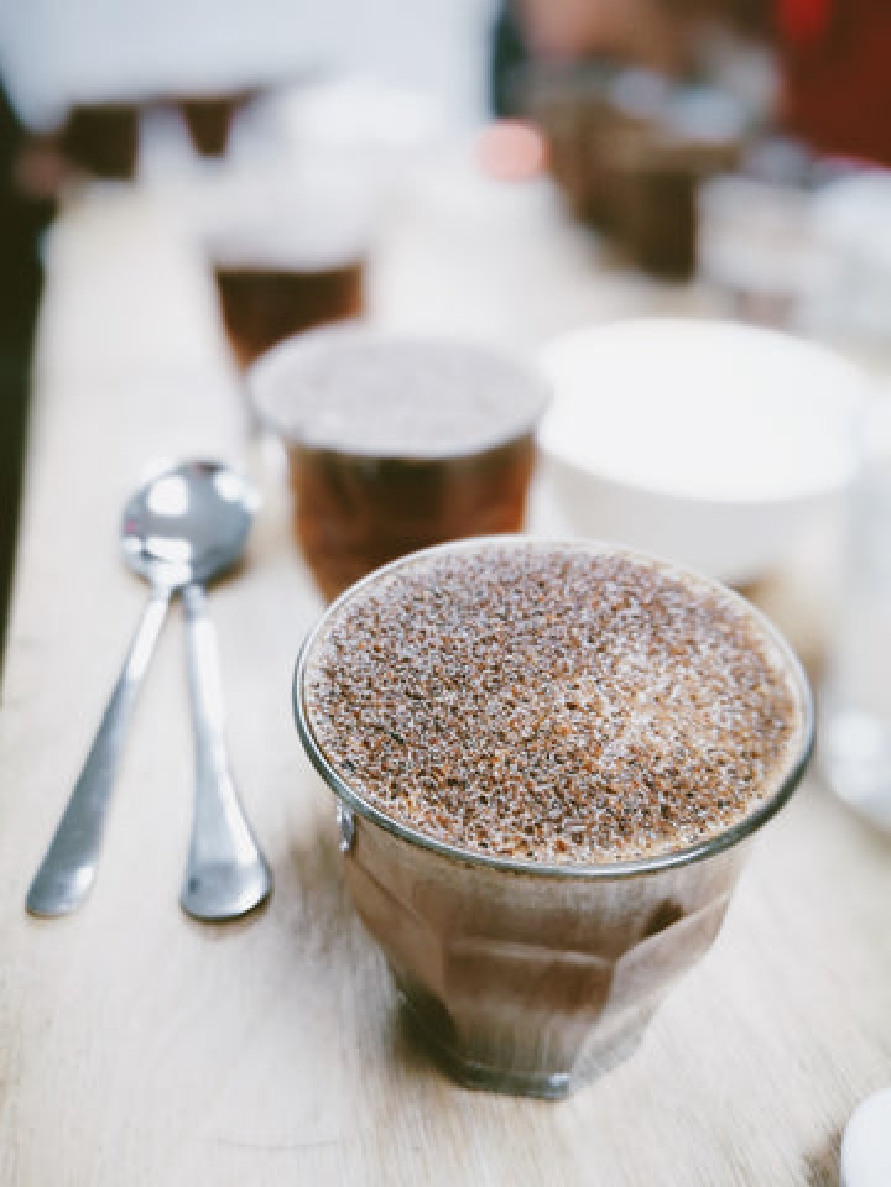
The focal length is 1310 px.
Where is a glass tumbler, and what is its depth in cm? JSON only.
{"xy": [533, 923], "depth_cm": 21.9}
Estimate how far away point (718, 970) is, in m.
0.27
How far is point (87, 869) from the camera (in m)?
0.28
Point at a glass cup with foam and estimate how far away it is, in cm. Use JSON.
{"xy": [548, 790], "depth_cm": 22.5}
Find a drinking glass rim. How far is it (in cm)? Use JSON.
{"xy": [560, 869], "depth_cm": 20.6}
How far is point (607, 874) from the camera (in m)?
0.21
